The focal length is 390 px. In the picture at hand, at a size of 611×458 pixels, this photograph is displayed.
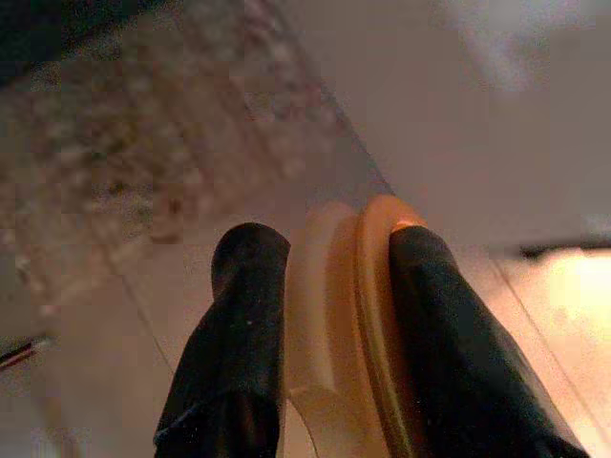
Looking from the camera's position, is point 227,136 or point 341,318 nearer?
point 341,318

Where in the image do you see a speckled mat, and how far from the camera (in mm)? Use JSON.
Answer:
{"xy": [142, 144], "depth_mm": 715}

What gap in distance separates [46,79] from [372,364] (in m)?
0.95

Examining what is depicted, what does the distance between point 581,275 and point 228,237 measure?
76.3 centimetres

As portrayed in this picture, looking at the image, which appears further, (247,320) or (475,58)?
(475,58)

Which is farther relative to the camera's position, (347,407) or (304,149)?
(304,149)

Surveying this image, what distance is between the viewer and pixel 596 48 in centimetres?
21.8

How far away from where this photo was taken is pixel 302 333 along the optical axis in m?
0.07

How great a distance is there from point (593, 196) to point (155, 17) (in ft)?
2.65

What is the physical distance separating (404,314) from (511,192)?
0.35 meters

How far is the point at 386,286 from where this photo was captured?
0.243 feet

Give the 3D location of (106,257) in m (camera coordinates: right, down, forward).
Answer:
(-0.367, 0.054, 0.696)

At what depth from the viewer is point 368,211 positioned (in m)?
0.09

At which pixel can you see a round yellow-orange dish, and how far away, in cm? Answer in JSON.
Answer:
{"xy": [348, 315], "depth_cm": 7.0}

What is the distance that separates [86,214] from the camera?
702mm

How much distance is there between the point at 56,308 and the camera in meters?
0.69

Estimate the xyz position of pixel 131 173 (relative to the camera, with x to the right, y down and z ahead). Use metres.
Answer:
(-0.327, -0.100, 0.709)

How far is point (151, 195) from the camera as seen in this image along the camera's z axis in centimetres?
70.4

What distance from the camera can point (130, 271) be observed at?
0.70 metres
